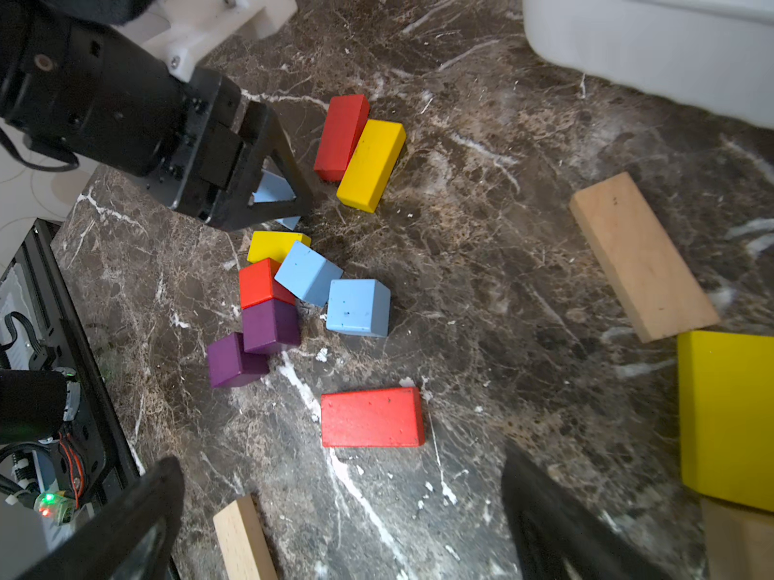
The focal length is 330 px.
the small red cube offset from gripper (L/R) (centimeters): 6 left
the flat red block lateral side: right
